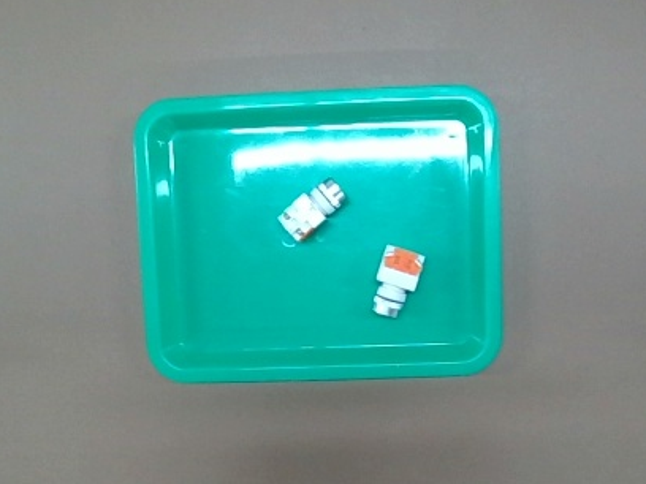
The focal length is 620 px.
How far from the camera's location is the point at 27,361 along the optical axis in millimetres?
618

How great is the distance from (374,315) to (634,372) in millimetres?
257

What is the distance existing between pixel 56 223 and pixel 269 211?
0.698 ft

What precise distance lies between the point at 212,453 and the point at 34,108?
1.250 feet

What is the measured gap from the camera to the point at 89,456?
0.61 meters

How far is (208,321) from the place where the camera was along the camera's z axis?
600 mm

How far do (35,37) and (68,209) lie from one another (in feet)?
0.55

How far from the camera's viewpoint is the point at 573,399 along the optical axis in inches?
22.68

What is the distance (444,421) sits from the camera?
586 millimetres

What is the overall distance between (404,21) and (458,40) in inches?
2.10

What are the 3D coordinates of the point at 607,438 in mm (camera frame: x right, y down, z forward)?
(277, 192, 574)

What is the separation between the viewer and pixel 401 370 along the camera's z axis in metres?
0.56

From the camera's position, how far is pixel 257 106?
56.5 cm

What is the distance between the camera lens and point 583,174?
57.4 cm

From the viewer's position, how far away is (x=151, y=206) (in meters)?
0.58

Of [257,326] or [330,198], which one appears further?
[257,326]

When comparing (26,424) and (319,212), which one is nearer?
(319,212)

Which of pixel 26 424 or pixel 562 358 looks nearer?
pixel 562 358

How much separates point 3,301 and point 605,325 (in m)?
0.59

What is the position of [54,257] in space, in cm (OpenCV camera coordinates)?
(-26.5, 1.6, 61.4)

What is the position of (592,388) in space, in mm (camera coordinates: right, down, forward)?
(262, 142, 575)
